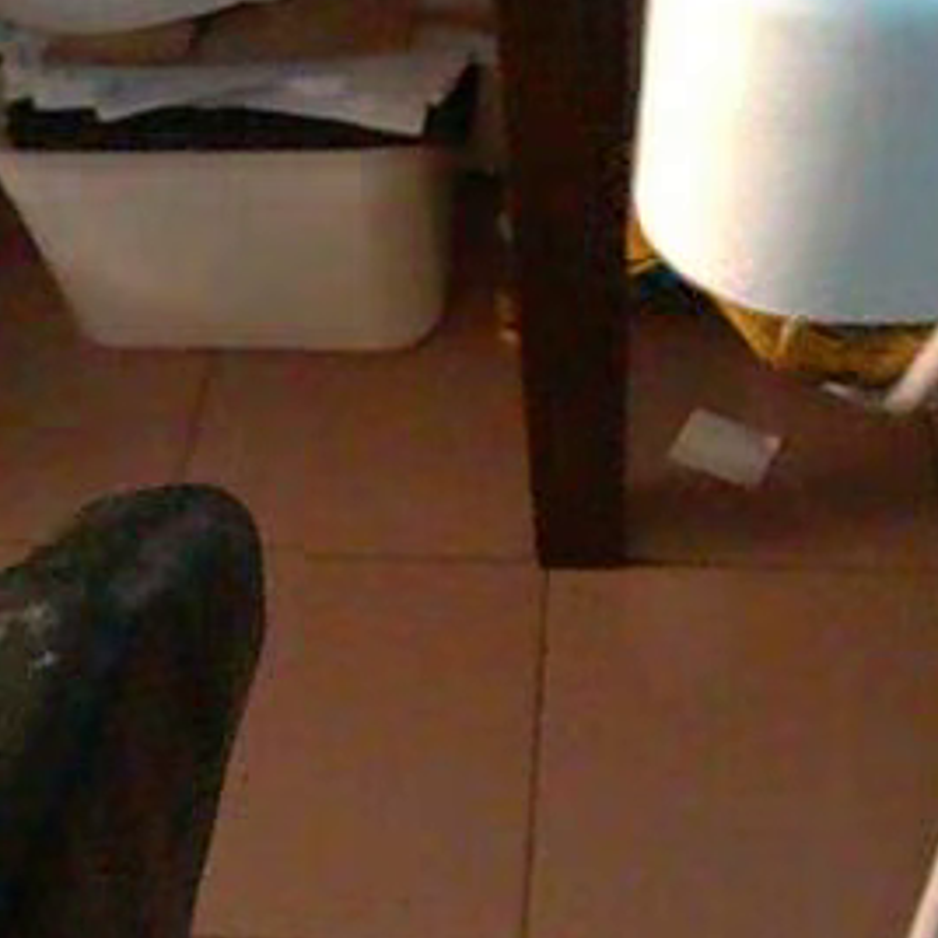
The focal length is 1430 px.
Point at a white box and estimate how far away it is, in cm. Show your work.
Position in the image: (173, 246)
Edges: (23, 217), (447, 265)
Size in the image = √((447 − 23)² + (265 − 217)²) = 427 px
True size ≈ 29.6 cm
Depth = focal length × true size / size in the image = 1430 × 29.6 / 427 = 99.1 cm
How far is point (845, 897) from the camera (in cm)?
80.6
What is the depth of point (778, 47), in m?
0.141
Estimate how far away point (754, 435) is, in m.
0.982
